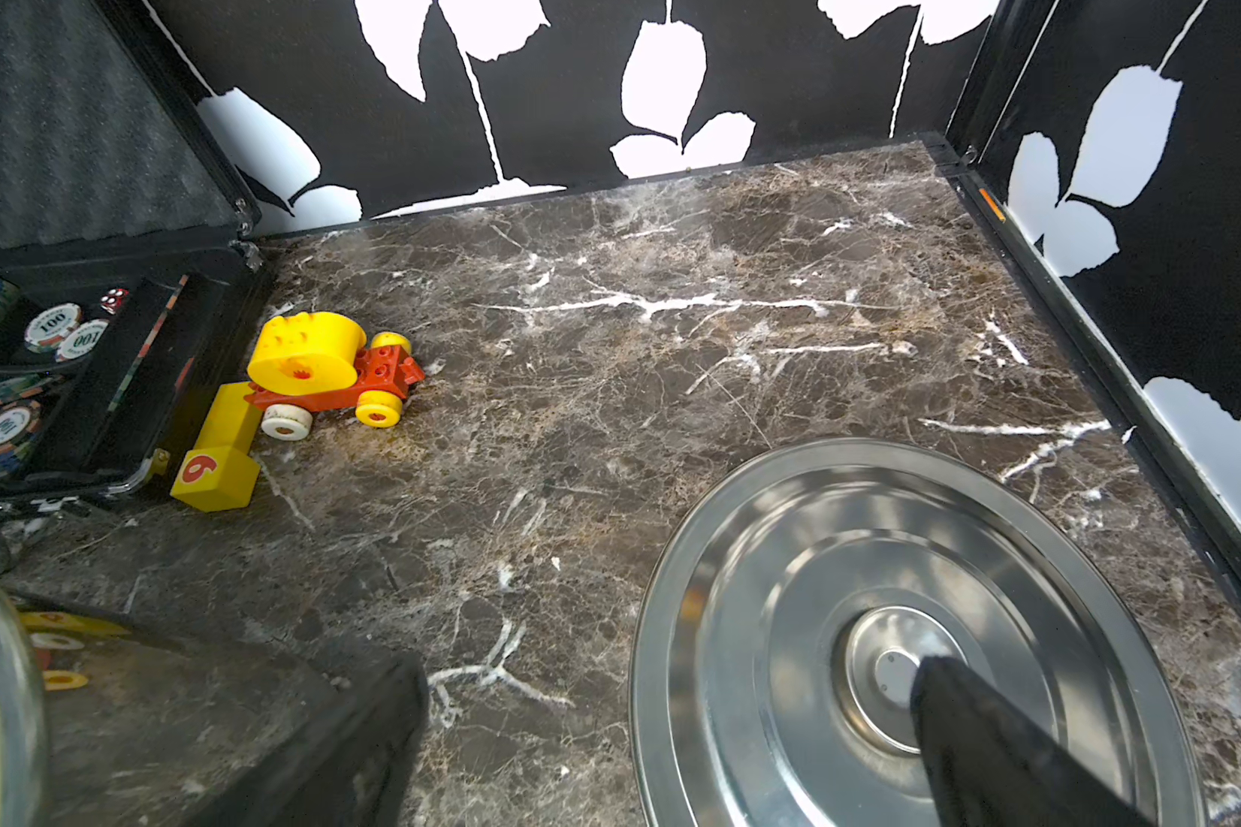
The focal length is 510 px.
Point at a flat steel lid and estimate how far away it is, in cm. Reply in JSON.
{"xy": [805, 552], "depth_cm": 28.4}
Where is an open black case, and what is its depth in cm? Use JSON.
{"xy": [65, 159], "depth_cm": 37.5}
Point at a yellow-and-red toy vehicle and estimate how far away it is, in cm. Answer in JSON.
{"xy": [315, 372], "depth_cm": 32.5}
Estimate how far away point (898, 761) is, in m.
0.228
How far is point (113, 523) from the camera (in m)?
0.332
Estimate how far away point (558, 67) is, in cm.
42.7
